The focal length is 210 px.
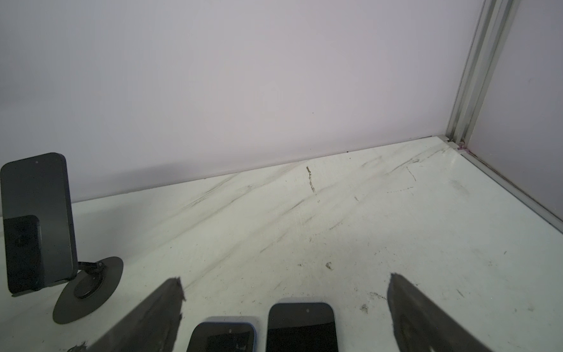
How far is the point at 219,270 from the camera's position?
0.30m

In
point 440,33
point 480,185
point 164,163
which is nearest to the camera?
point 480,185

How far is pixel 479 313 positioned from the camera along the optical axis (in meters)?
0.22

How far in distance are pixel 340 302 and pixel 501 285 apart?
0.17m

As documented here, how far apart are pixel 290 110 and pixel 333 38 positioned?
0.14m

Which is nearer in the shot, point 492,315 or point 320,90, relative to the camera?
point 492,315

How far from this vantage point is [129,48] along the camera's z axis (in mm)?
344

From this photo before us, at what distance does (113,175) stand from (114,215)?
0.364ft

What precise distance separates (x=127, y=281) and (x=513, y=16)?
2.249ft

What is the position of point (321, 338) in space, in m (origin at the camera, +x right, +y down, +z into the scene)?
(0.038, 0.147, 0.218)

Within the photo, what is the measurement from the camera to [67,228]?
0.851 feet

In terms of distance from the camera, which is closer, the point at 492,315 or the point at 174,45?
the point at 492,315

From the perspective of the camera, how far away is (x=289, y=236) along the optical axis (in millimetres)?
321

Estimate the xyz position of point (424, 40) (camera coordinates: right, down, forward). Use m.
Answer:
(0.249, -0.223, 0.364)

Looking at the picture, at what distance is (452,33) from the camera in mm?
361

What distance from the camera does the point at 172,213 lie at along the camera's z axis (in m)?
0.40

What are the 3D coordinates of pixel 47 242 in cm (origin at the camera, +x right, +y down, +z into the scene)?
(-27.5, 7.2, 25.7)

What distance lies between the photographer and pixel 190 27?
1.089 ft

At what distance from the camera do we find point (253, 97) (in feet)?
1.32

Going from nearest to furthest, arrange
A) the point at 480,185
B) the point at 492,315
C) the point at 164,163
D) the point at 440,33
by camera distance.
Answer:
the point at 492,315, the point at 480,185, the point at 440,33, the point at 164,163

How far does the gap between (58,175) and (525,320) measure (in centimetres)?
52.3

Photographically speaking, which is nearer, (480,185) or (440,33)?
(480,185)

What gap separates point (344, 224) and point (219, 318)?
19.6 centimetres
